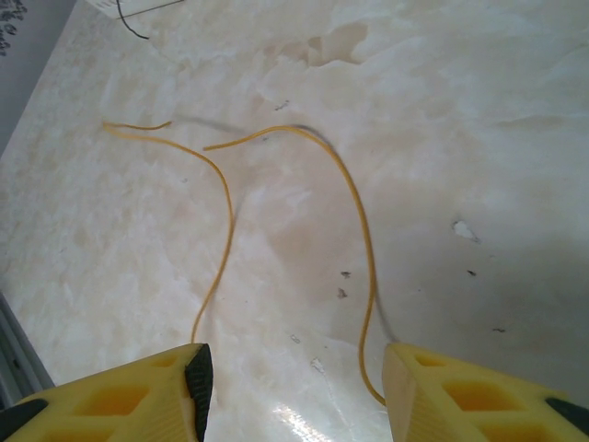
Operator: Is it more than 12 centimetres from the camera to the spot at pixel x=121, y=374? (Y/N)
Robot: N.
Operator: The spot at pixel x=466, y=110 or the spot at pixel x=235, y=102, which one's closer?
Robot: spot at pixel x=466, y=110
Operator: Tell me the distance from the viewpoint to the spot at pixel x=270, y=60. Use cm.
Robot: 23.1
